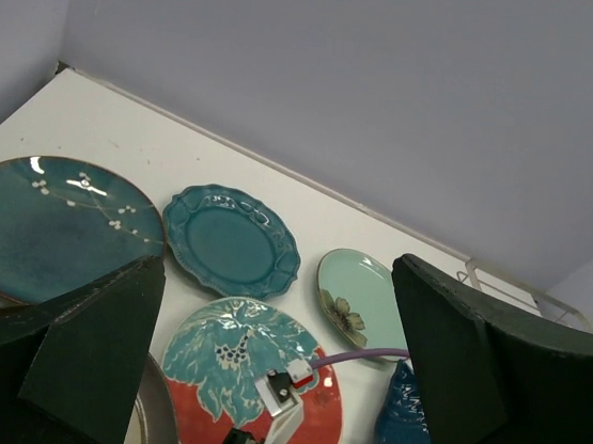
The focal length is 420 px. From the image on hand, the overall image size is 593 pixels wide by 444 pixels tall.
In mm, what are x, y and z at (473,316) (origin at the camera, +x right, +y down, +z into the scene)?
(38, 20, 90)

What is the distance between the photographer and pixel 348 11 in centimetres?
64.0

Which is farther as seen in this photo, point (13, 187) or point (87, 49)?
point (87, 49)

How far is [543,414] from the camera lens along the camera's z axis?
6.4cm

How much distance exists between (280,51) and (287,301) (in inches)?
15.96

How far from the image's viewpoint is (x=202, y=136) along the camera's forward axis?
744 mm

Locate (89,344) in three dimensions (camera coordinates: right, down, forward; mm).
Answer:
(-49, 29, 98)

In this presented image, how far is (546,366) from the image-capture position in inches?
2.47

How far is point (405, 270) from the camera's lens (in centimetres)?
13.9

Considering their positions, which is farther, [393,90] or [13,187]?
[393,90]

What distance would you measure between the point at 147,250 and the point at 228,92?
360 mm

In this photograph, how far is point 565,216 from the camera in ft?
2.930

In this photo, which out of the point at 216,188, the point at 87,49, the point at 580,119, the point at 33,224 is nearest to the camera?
the point at 33,224

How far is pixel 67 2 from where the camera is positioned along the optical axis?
0.638m

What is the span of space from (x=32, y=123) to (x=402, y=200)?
0.668 metres

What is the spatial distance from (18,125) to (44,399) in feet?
1.919

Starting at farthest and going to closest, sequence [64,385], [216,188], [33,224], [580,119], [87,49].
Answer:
[580,119]
[87,49]
[216,188]
[33,224]
[64,385]

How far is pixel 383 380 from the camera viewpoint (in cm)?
57.6

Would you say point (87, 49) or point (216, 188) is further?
point (87, 49)

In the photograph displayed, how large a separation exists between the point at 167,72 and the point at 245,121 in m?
0.158

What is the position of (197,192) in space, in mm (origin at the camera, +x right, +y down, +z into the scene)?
(-145, -43, 608)

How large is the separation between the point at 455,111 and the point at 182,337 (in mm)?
600

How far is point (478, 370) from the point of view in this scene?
0.086 metres
